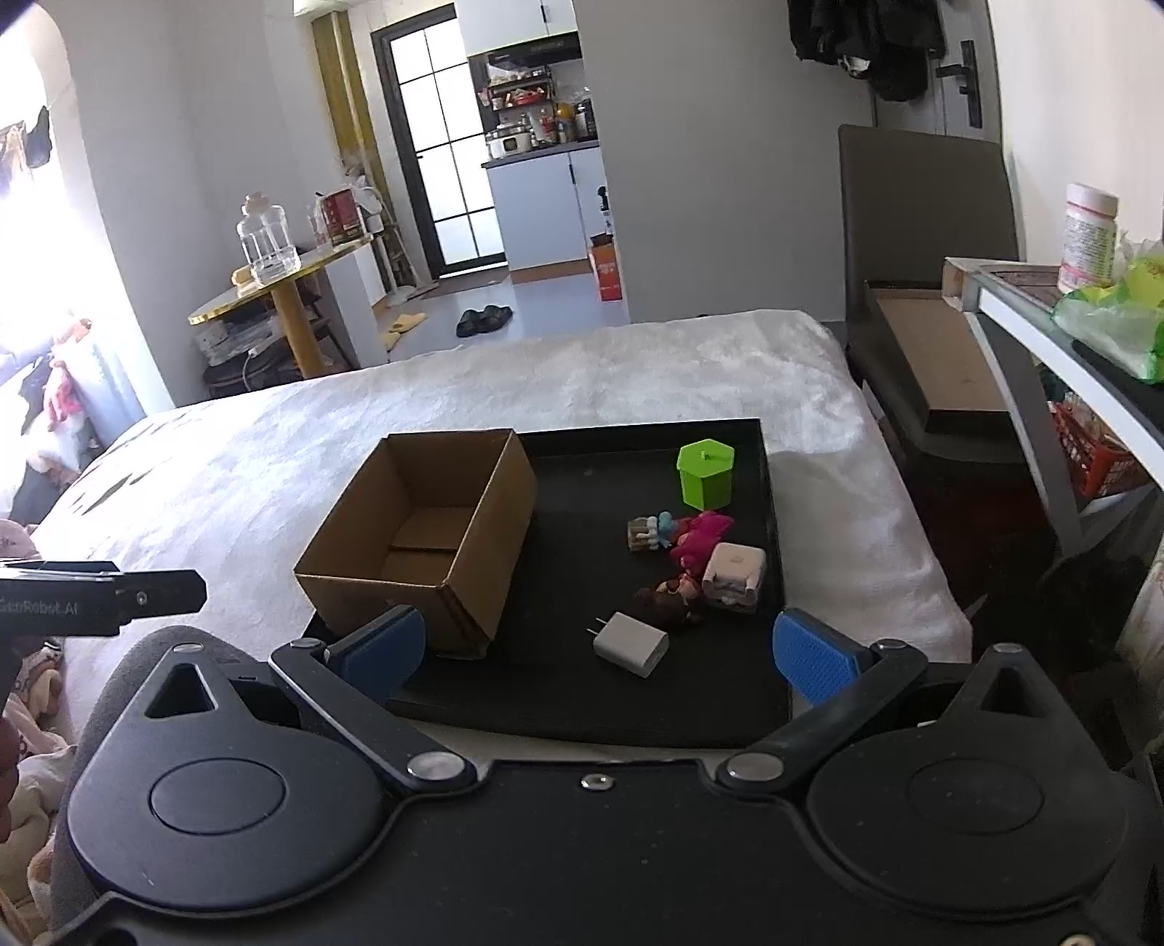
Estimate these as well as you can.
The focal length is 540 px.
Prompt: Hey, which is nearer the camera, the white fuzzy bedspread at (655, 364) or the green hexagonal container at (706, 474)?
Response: The green hexagonal container, by the look of it.

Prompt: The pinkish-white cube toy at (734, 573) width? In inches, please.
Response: roughly 1.7 in

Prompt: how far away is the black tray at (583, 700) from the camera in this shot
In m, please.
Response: Its depth is about 0.378 m.

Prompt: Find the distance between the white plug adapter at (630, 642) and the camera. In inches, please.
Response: About 15.6 in from the camera.

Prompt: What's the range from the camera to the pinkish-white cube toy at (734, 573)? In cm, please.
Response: Looks like 40.0 cm.

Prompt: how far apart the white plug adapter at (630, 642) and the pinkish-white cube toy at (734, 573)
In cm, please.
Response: Close to 9.5 cm.

